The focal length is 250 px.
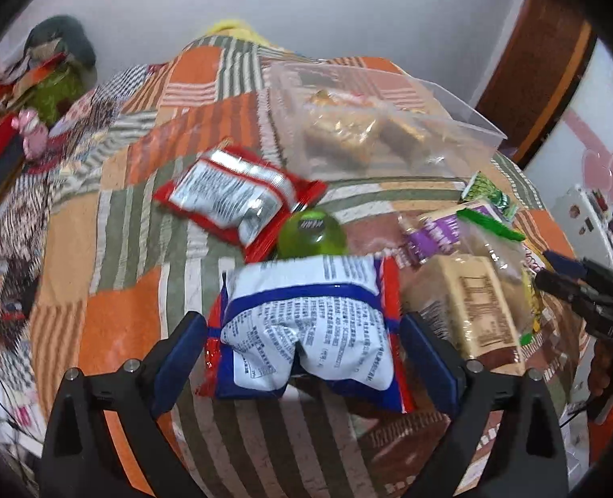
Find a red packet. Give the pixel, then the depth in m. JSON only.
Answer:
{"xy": [240, 195], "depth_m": 0.163}

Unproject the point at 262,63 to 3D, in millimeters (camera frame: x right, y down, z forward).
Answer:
(-101, -428, 446)

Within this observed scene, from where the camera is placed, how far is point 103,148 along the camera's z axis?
0.904ft

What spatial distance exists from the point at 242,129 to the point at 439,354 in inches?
10.97

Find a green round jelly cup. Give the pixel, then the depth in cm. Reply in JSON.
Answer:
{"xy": [312, 233], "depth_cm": 14.0}

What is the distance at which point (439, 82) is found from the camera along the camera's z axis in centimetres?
147.7

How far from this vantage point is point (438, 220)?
15.9 centimetres

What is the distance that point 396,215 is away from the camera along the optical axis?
0.619 feet

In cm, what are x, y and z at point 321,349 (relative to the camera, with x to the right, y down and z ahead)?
(0.6, 3.8, 8.7)

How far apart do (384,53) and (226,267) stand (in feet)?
6.04

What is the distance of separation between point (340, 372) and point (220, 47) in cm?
75.9

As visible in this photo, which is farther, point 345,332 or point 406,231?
point 406,231

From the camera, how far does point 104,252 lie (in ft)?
0.61

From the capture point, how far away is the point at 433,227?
157 millimetres

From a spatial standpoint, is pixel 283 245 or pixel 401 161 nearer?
pixel 283 245

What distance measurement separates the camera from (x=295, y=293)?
10.2 cm

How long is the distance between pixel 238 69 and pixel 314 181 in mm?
466

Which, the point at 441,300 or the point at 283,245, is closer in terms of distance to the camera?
the point at 441,300

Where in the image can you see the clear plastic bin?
(384, 119)

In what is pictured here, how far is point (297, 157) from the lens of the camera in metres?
0.19

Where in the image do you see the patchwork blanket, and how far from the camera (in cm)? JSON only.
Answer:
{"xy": [115, 267], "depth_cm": 17.9}
